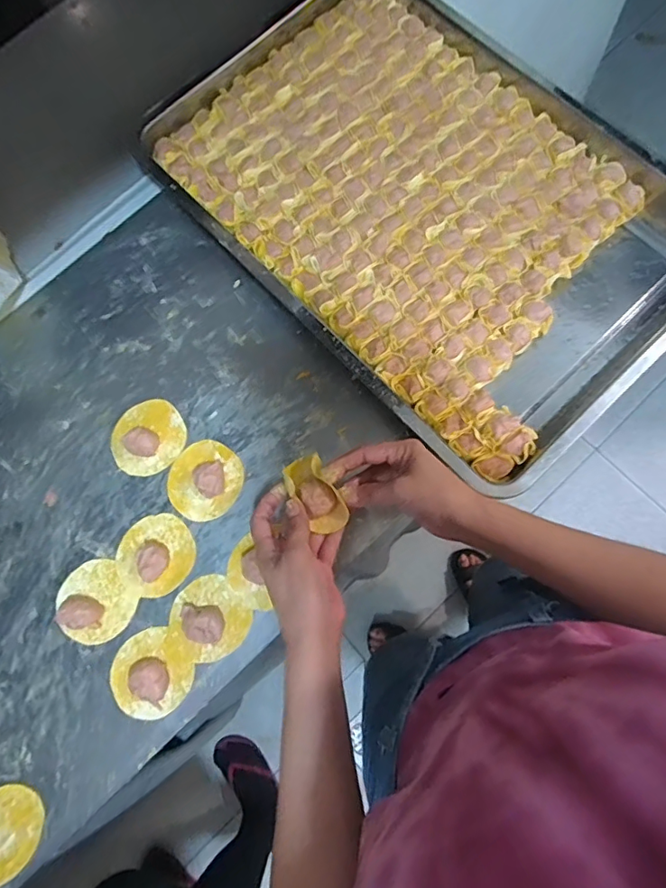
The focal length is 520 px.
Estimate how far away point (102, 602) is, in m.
0.505
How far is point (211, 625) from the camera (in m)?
0.497
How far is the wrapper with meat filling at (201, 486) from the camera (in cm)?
53.6
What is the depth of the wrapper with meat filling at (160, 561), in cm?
52.1
